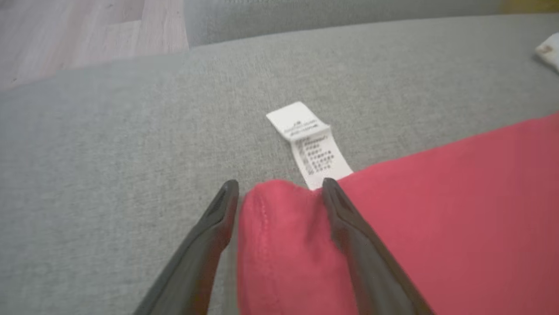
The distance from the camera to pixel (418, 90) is 5 in.
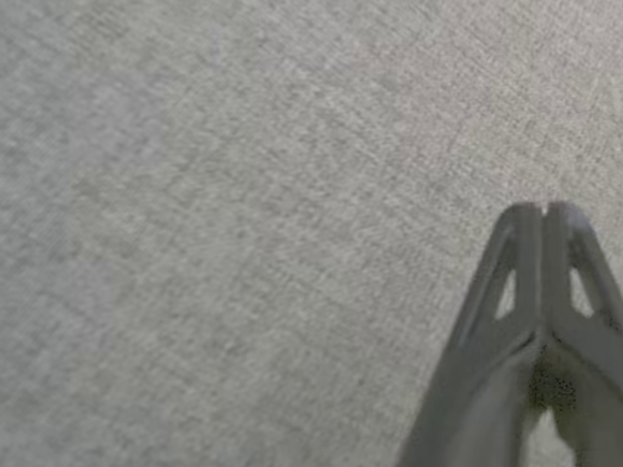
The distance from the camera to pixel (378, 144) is 5 in.
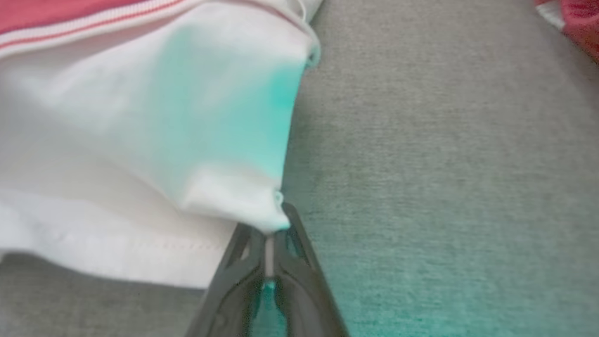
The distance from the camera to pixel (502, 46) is 6 in.
